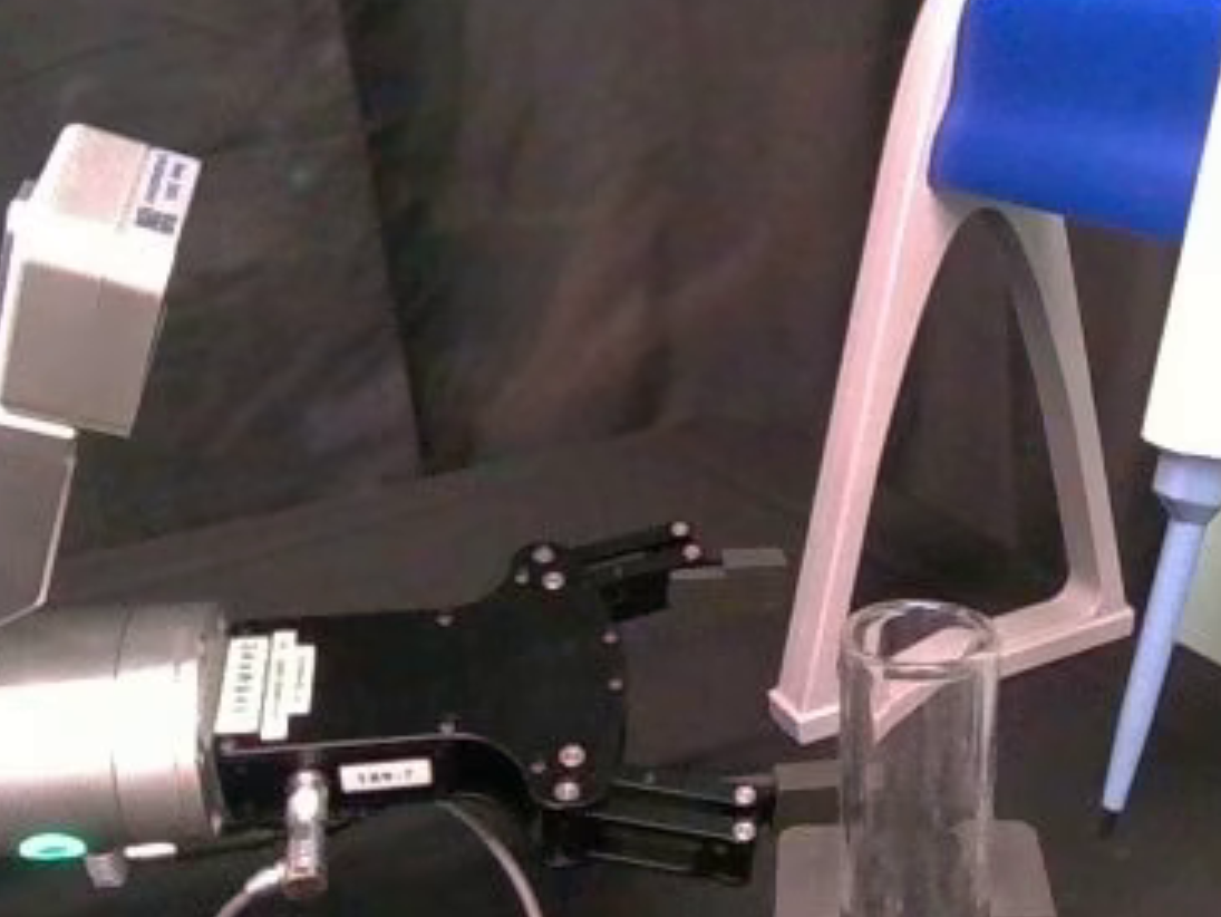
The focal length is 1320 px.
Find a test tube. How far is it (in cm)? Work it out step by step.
Position in the image: (924, 878)
Edges: (848, 868), (985, 867)
Size in the image = √((985 − 848)² + (868 − 867)²) = 137 px
Physical size ≈ 1.4 cm
Depth = focal length × physical size ÷ size in the image = 1320 × 1.4 ÷ 137 = 13.5 cm
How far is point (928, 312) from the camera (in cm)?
88.8
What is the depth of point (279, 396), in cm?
71.3
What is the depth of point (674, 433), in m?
0.81
